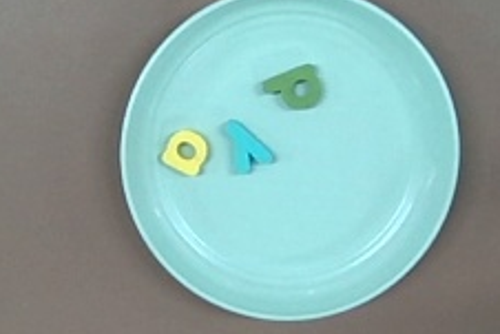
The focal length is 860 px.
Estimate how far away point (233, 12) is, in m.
0.49
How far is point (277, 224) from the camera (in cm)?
53.6
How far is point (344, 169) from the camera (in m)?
0.53
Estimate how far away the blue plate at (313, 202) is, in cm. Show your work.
Physical size: about 19.7 cm
Edge pixels: (140, 227), (441, 76)
Size in the image = sqrt((441 - 140)^2 + (227 - 76)^2) = 337 px
Distance = focal length * physical size / size in the image = 860 * 19.7 / 337 = 50.3 cm
